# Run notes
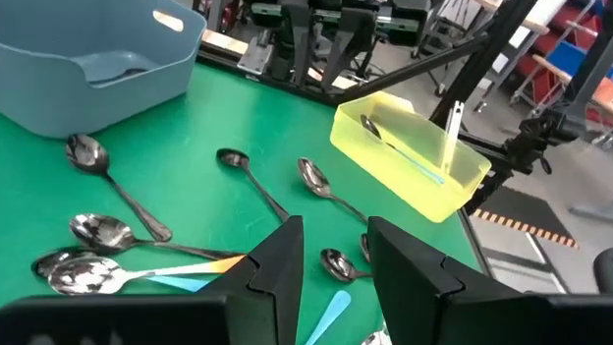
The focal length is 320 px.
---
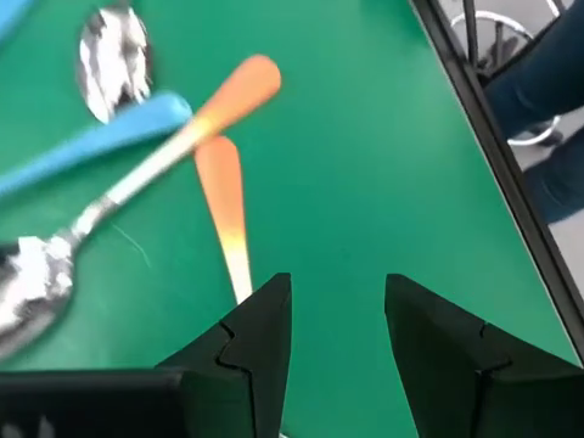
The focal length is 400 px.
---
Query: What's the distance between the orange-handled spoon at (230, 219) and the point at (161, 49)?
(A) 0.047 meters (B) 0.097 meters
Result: (B) 0.097 meters
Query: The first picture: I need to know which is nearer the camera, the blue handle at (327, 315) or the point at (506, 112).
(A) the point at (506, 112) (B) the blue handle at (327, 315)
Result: (B) the blue handle at (327, 315)
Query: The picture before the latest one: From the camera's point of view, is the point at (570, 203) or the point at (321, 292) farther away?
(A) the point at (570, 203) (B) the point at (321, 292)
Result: (A) the point at (570, 203)
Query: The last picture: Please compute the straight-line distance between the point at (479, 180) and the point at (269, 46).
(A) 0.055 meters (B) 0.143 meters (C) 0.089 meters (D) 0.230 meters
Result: (B) 0.143 meters
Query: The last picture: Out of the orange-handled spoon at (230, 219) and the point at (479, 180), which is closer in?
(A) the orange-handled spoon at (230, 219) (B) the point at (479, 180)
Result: (A) the orange-handled spoon at (230, 219)
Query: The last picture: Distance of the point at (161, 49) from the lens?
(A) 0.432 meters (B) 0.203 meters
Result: (B) 0.203 meters
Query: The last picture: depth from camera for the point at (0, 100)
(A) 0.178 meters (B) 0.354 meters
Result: (A) 0.178 meters
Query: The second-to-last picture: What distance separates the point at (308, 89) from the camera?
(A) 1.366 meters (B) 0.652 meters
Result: (B) 0.652 meters
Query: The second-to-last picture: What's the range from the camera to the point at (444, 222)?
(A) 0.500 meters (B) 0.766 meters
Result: (A) 0.500 meters
